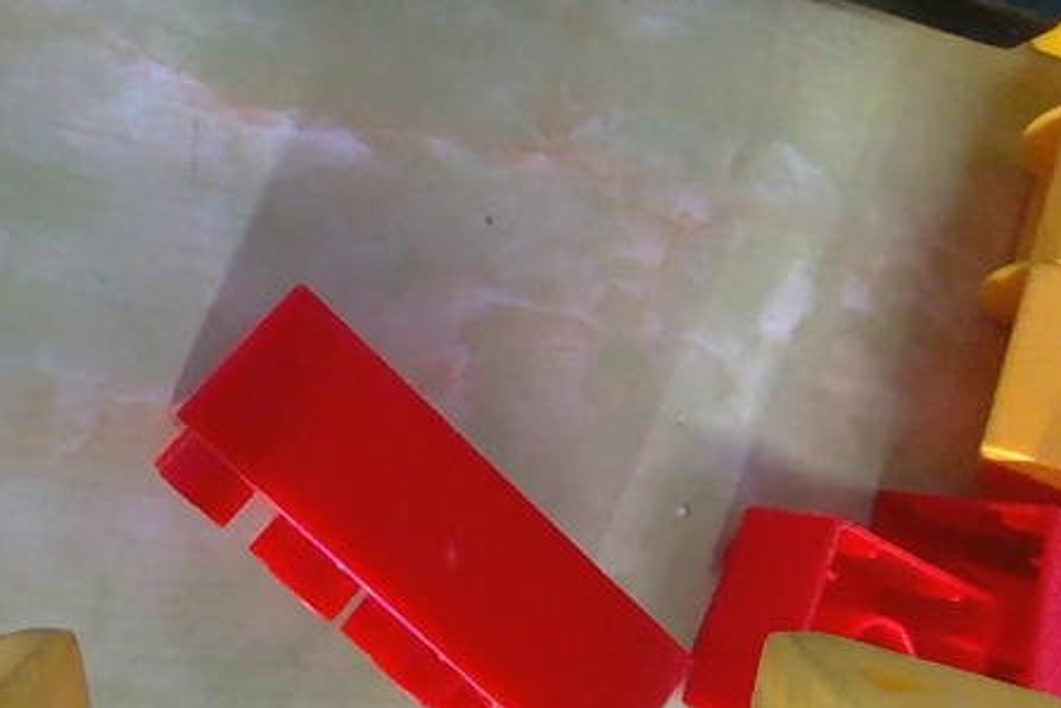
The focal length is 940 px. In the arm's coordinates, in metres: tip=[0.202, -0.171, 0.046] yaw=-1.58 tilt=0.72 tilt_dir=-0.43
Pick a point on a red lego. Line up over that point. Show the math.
Red lego: pixel (485, 614)
Where the gripper would land: (409, 616)
Gap right in the image ≈ 0.009 m
Gap up in the image ≈ 0.000 m
Image right, in the arm's axes = (cos(yaw), sin(yaw)) = (cos(-1.58), sin(-1.58)) = (-0.009, -1.000)
Image up, in the arm's axes = (-sin(yaw), cos(yaw)) = (1.000, -0.009)
Move = gap right × image right + gap up × image up = 0.009 × (-0.009, -1.000) + 0.000 × (1.000, -0.009) = (0.000, -0.009) m
Target = tip + move = (0.202, -0.171) + (0.000, -0.009) = (0.202, -0.180) m
Length of the move = √(0.000² + (-0.009)²) = 0.009 m
Lined up before moving (within 0.02 m)? 0.009 < 0.02, so yes
